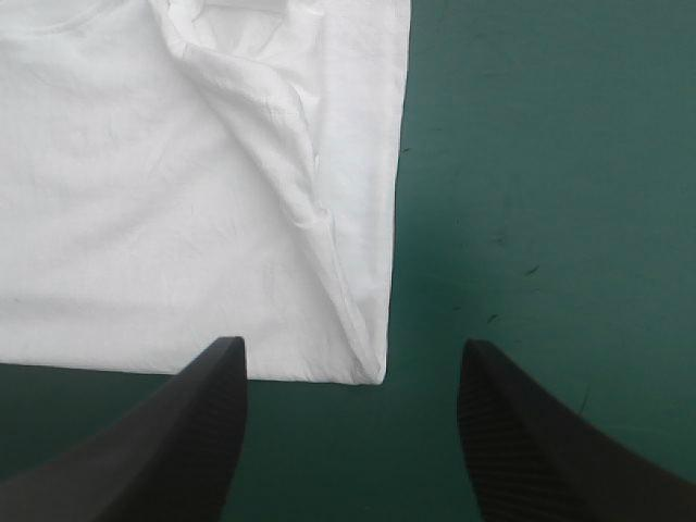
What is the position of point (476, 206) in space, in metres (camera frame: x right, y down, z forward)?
(0.069, -0.016, 0.284)

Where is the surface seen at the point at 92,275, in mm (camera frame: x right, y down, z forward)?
(-145, 23, 310)

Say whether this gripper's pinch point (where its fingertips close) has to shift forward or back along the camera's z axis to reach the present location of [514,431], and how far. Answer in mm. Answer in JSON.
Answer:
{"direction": "back", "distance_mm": 35}

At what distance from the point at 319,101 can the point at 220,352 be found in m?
0.203

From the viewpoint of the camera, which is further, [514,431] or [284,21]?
[284,21]

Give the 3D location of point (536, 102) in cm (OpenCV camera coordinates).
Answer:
(9.8, -6.9, 27.9)

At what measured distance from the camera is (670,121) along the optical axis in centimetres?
27.0

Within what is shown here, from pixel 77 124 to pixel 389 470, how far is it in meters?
0.261

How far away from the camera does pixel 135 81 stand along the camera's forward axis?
30.5 centimetres

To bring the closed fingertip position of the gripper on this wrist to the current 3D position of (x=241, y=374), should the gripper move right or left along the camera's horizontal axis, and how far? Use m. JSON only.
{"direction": "left", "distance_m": 0.025}

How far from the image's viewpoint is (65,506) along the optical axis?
60 millimetres

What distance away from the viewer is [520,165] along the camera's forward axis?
0.922 ft

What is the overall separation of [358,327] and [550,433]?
0.204 m

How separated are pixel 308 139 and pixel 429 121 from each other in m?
0.065

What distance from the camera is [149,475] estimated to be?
0.068 metres

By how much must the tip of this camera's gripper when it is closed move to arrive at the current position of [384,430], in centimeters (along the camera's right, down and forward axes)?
(1.9, 7.3, 17.0)

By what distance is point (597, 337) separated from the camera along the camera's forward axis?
277 mm

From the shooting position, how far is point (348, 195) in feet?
0.937

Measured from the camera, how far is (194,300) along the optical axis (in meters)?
0.302

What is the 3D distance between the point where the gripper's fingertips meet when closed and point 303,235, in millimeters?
166

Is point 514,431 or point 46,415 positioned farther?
point 46,415

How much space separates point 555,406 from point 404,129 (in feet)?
0.707

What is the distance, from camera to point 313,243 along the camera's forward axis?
11.08 inches

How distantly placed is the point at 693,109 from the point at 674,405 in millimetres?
148

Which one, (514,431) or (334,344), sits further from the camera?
(334,344)
